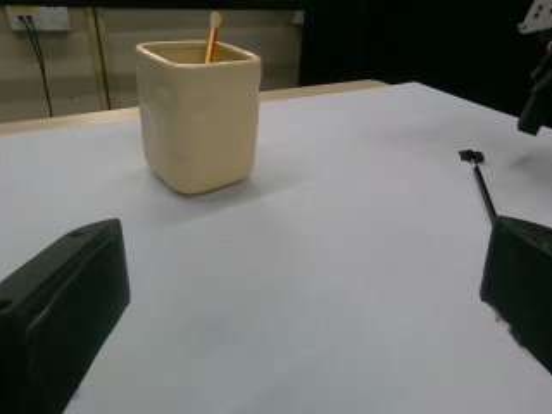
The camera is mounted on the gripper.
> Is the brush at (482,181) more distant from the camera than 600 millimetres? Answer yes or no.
no
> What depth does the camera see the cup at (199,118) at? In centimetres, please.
27.9 centimetres
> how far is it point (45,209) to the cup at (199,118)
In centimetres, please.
14.1 centimetres
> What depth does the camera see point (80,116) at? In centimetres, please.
49.9 centimetres
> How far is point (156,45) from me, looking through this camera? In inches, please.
12.1 inches
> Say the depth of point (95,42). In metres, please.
1.305 metres
